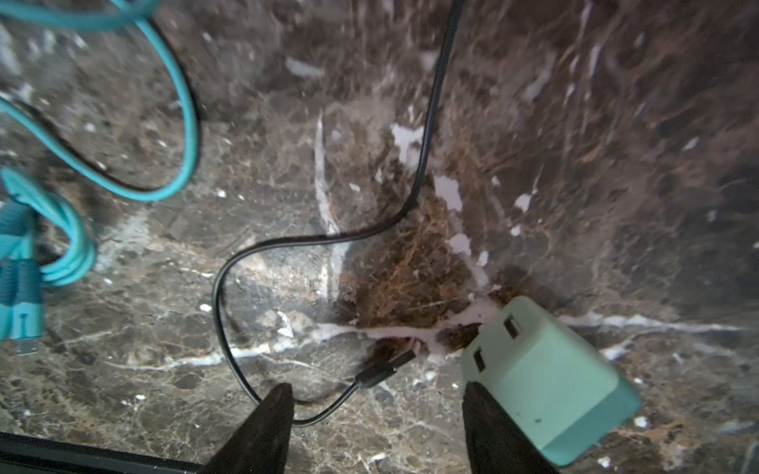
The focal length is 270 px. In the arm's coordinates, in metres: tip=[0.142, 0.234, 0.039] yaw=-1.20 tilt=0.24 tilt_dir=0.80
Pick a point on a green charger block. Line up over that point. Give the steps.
Green charger block: at (554, 384)
Going straight down, the gripper lands at: (384, 345)
Offset right in the image ≈ 0.061 m
Offset up in the image ≈ 0.007 m, ignoring height (the point only appears below the landing spot because of the viewpoint)
Image right, in the arm's axes = (cos(yaw), sin(yaw)) = (cos(-1.20), sin(-1.20)) = (0.362, -0.932)
Image up, in the arm's axes = (-sin(yaw), cos(yaw)) = (0.932, 0.362)
Move = offset right · image right + offset up · image up = 0.061 · (0.362, -0.932) + 0.007 · (0.932, 0.362) = (0.029, -0.054) m
New position = tip + move = (0.142, 0.234) + (0.029, -0.054) = (0.171, 0.180) m
Length of the move = √(0.029² + (-0.054)²) = 0.061 m
Lined up before the move (within 0.02 m)? 0.061 ≥ 0.02, so no
